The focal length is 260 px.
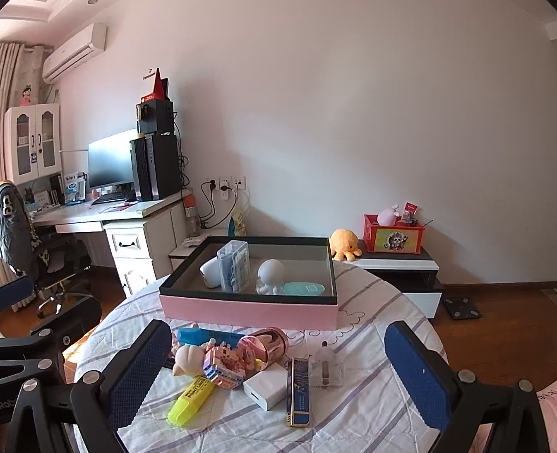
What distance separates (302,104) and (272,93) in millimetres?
185

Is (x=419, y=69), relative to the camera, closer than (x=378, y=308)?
No

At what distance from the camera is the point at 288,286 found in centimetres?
39.7

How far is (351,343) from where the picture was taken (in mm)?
310

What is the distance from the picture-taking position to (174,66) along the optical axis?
1358mm

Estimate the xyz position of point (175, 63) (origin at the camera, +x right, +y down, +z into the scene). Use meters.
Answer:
(-0.671, -1.105, 1.351)

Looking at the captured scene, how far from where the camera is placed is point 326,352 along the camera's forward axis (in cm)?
29.4

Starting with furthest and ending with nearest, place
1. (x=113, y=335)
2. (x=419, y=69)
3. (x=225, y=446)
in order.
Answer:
1. (x=419, y=69)
2. (x=113, y=335)
3. (x=225, y=446)

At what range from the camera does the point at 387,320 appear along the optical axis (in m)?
0.349

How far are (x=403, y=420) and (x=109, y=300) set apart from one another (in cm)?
199.3

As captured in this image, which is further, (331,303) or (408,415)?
(331,303)

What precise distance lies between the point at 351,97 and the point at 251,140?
0.638 meters

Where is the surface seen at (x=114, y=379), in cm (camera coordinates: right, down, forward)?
(-5.3, 4.7, 5.8)

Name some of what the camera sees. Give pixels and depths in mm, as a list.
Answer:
- charger [267,388]: 231 mm
- blue-gold box [298,392]: 220 mm
- low cabinet [401,274]: 1214 mm

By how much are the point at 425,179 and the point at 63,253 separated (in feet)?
8.052

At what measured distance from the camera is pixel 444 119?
4.033 ft

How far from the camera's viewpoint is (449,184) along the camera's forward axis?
4.378 feet

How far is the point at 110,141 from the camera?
1.401 metres
